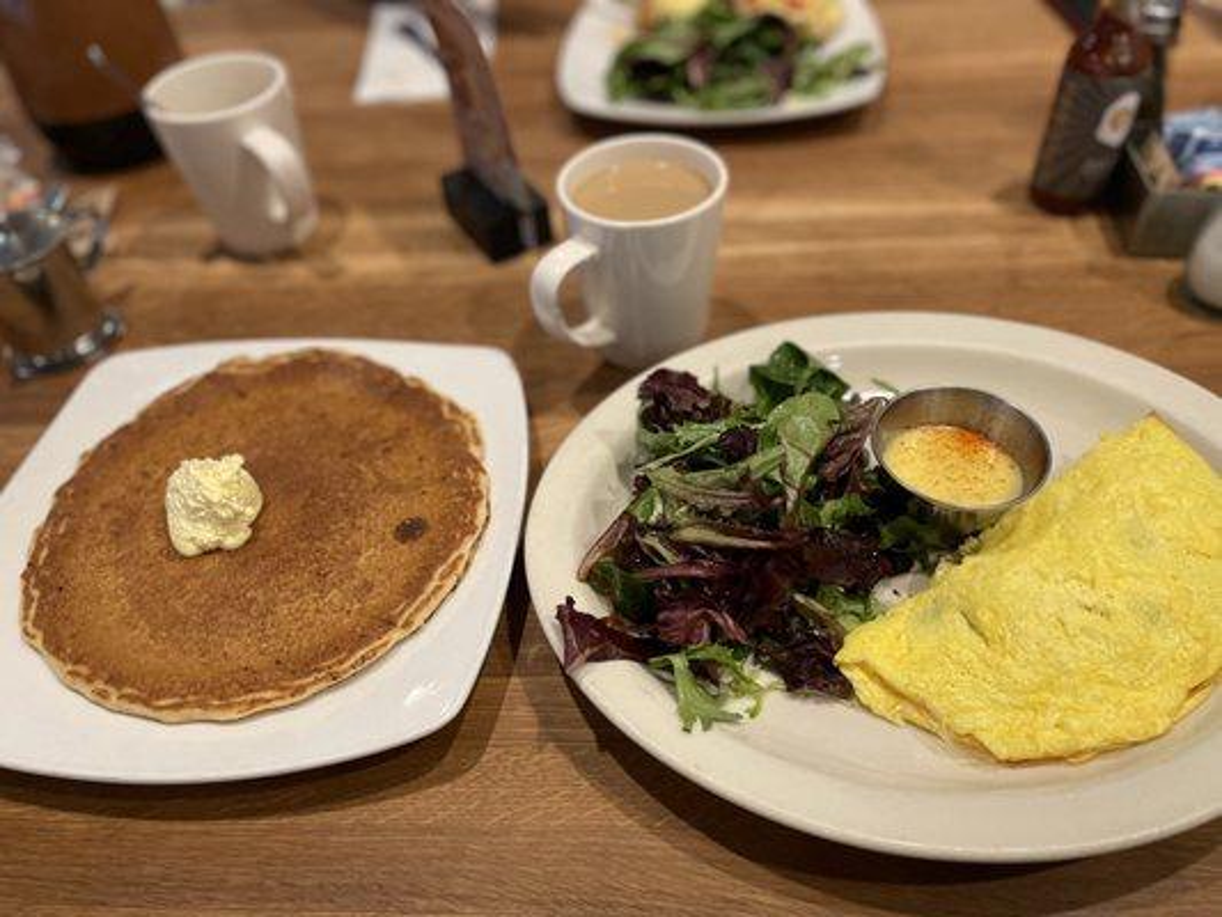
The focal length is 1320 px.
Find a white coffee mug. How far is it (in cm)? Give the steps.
Pixel: (636, 260)
Endpoints: (606, 356), (672, 136)
Apparent size = √((672 − 606)² + (356 − 136)²) = 230 px
Real size ≈ 9.8 cm
Distance from the camera = focal length × real size / apparent size = 1320 × 9.8 / 230 = 56.2 cm
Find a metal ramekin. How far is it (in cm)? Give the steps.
Pixel: (975, 420)
Endpoints: (881, 413), (1048, 471)
Apparent size = √((1048 − 881)² + (471 − 413)²) = 177 px
Real size ≈ 6.8 cm
Distance from the camera = focal length × real size / apparent size = 1320 × 6.8 / 177 = 50.7 cm
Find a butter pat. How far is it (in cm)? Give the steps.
Pixel: (212, 505)
Endpoints: (175, 549), (244, 459)
Apparent size = √((244 − 175)² + (549 − 459)²) = 113 px
Real size ≈ 4.3 cm
Distance from the camera = focal length × real size / apparent size = 1320 × 4.3 / 113 = 50.2 cm
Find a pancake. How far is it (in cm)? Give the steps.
Pixel: (303, 549)
Endpoints: (33, 645), (478, 429)
Apparent size = √((478 − 33)² + (645 − 429)²) = 495 px
Real size ≈ 18.9 cm
Distance from the camera = focal length × real size / apparent size = 1320 × 18.9 / 495 = 50.4 cm
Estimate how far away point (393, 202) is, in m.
0.730
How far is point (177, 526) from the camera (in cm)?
50.4
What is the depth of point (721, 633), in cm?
46.3
